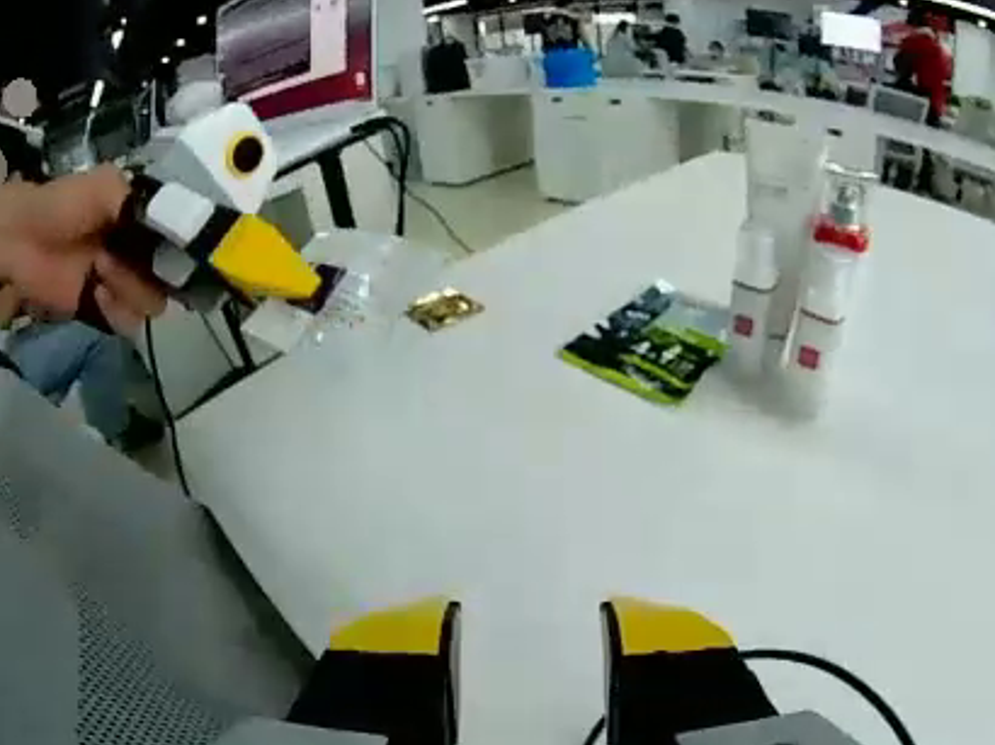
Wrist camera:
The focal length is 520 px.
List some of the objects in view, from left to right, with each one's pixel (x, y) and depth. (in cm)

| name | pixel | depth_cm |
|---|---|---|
| gold foil packet | [435, 311] | 48.6 |
| green black packet | [658, 345] | 40.0 |
| computer monitor | [760, 23] | 395.4 |
| computer monitor | [840, 30] | 311.5 |

